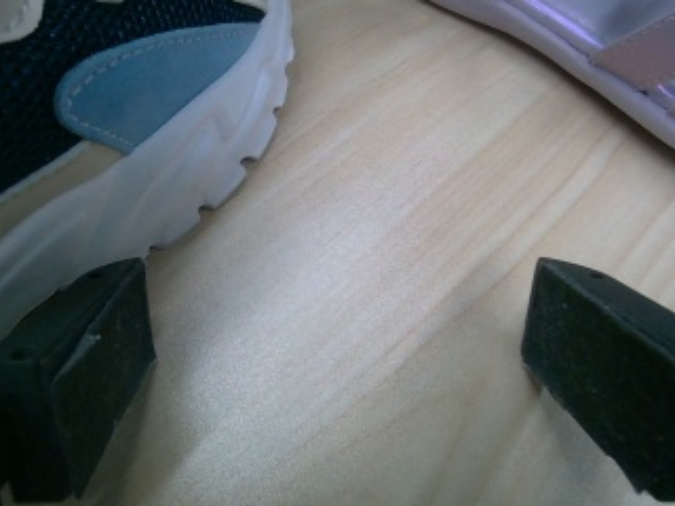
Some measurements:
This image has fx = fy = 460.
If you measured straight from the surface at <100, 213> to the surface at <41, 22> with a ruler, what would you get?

3.3 centimeters

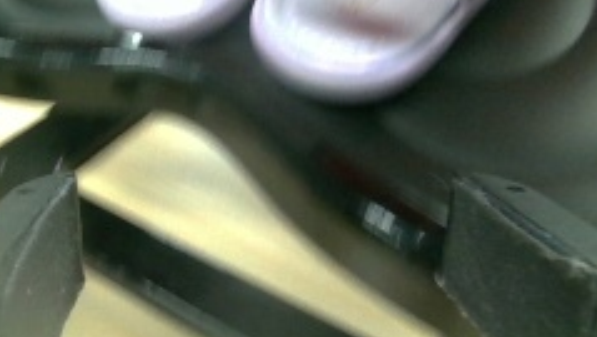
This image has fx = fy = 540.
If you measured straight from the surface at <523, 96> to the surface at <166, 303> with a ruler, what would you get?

14.4 centimeters

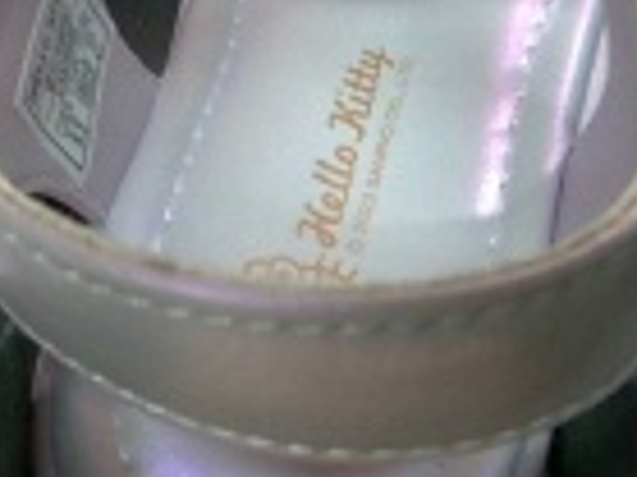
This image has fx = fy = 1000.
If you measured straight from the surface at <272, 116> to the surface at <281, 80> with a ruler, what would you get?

0.5 centimeters

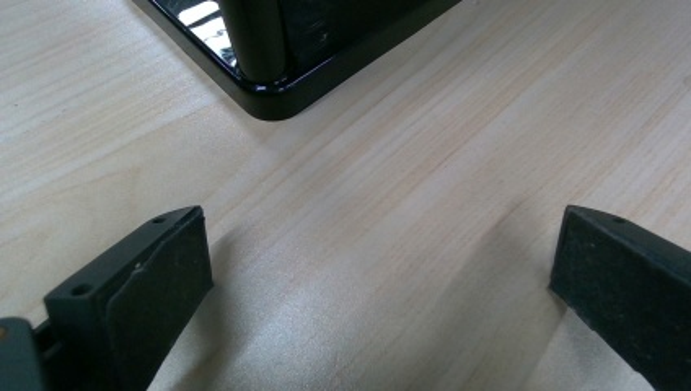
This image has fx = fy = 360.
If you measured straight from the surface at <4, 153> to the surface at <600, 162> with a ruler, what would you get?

19.3 centimeters

